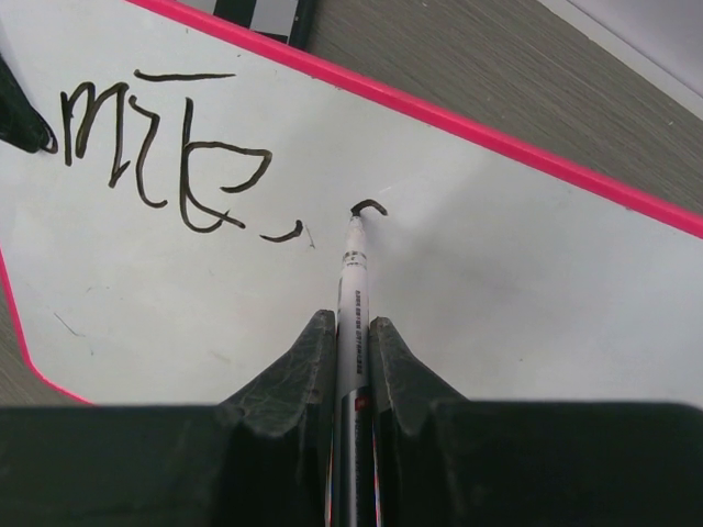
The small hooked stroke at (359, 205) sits 18.0 cm from the camera.
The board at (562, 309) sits 18.2 cm from the camera.
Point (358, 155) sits 16.9 cm from the camera.
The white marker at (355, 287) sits 14.7 cm from the camera.
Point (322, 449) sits 9.0 cm from the camera.
